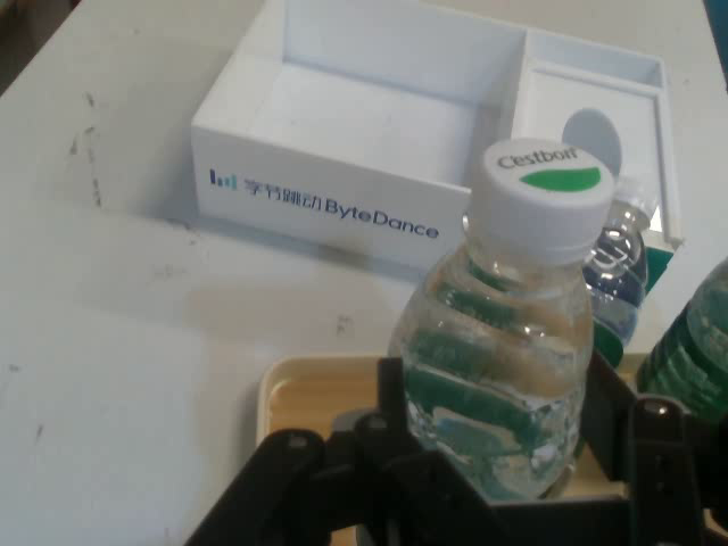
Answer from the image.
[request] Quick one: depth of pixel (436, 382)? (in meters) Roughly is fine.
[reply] Around 0.17 m.
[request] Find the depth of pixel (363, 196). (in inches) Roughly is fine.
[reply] Somewhere near 17 in.
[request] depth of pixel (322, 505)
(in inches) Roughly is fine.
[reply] Pixel (322, 505) sits about 5 in away.
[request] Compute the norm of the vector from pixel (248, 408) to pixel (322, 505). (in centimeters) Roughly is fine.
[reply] Around 26 cm.
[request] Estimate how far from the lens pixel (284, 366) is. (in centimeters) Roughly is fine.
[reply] Close to 39 cm.
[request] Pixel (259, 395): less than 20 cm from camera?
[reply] no
